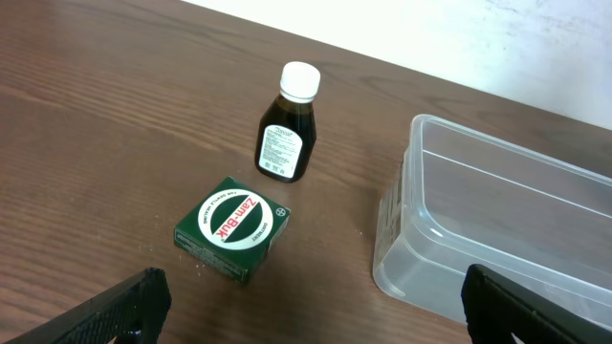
- Distance from camera to the spot at pixel column 185, row 19: does it exceed 100 cm? (yes/no)
= no
- What's the range from the camera to the spot at pixel column 436, row 47? Measure in cm.
= 55.1
- Tell me how much more distant the spot at pixel column 379, row 60 is than the spot at pixel column 359, row 285. Measure in cm.
= 32.1
